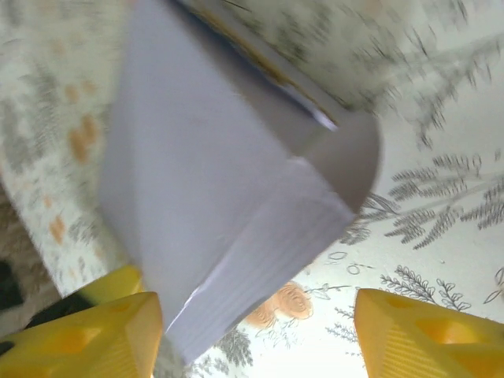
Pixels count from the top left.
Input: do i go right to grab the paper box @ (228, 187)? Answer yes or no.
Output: No
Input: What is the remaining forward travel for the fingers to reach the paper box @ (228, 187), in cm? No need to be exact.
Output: 5
